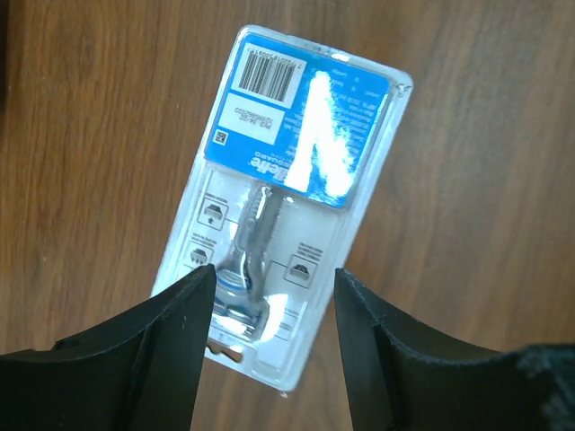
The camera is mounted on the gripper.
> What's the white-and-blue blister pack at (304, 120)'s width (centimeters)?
Around 10.4 cm.
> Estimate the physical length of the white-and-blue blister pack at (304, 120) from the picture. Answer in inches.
Around 7.8 in.
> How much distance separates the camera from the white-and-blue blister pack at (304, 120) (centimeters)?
Around 17.9 cm.
